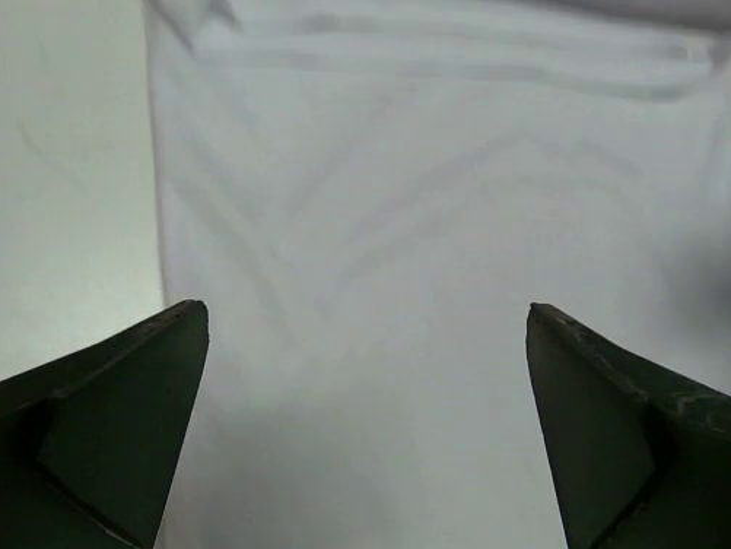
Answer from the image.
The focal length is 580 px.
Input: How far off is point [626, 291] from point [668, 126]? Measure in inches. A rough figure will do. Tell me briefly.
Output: As the crow flies, point [668, 126] to point [626, 291] is 6 inches.
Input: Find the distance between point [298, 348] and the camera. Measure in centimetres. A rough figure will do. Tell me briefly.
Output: Point [298, 348] has a depth from the camera of 29 centimetres.
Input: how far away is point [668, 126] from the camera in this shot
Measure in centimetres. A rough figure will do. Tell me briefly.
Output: The camera is separated from point [668, 126] by 43 centimetres.
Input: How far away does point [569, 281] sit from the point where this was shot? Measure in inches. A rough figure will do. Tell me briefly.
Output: Point [569, 281] lies at roughly 14 inches from the camera.
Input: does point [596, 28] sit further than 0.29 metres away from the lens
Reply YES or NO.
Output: YES
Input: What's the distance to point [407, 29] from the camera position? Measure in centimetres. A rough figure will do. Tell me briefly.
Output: Point [407, 29] is at a depth of 36 centimetres.
